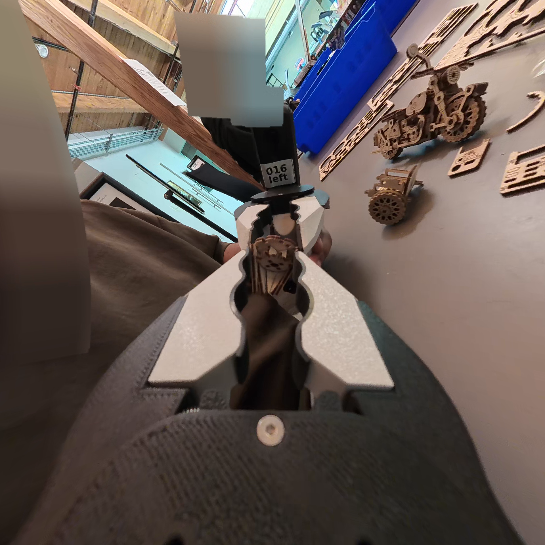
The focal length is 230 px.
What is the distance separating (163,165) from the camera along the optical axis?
4.775m

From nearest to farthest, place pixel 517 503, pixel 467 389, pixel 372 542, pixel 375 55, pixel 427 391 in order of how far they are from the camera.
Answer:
pixel 372 542 < pixel 427 391 < pixel 517 503 < pixel 467 389 < pixel 375 55

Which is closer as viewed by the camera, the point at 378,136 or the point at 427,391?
the point at 427,391

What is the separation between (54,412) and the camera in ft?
0.566

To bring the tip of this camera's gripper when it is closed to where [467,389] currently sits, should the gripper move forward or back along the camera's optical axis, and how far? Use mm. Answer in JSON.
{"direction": "back", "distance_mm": 36}

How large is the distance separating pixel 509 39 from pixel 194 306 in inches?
14.95

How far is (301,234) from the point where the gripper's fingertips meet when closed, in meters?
0.023

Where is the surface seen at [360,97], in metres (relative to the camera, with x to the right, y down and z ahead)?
(0.214, -0.428, 0.559)

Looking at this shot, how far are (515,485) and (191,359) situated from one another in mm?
134

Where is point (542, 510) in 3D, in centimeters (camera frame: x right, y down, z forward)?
(9.7, 8.6, 8.2)

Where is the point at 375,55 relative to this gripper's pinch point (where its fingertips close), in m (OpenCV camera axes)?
(0.231, -0.473, 0.360)

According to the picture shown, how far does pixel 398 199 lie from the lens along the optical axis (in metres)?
0.205

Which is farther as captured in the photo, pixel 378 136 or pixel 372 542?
pixel 378 136

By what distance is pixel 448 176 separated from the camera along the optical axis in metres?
0.202

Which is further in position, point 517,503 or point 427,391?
point 517,503

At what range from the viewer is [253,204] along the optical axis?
24.5 centimetres

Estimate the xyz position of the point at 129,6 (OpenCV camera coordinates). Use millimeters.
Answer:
(-2022, -3750, 3229)

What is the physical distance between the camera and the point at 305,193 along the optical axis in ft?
0.792

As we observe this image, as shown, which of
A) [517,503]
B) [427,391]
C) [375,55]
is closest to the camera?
[427,391]

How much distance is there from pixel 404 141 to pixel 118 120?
5.766 metres

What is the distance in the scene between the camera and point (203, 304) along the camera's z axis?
9.0 centimetres

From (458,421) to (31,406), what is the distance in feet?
0.847

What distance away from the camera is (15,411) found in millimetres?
163

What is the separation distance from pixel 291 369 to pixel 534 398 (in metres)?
0.204

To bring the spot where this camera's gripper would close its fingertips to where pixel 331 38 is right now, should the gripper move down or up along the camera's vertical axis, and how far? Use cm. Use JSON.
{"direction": "up", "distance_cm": 97.0}

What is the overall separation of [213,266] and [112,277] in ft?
0.482

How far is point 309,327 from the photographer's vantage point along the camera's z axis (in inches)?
3.16
